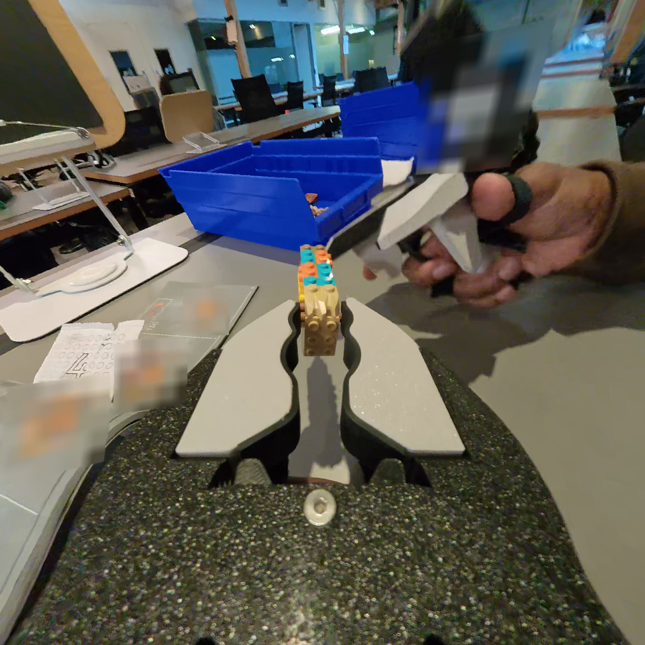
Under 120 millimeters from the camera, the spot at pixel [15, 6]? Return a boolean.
false

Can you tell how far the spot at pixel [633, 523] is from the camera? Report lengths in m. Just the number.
0.136

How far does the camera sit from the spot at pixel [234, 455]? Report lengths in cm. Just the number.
6.2

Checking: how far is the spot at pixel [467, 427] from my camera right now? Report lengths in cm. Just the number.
6.8

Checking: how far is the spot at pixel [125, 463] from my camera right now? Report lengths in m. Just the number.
0.061

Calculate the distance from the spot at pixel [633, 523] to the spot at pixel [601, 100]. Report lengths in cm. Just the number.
190.6

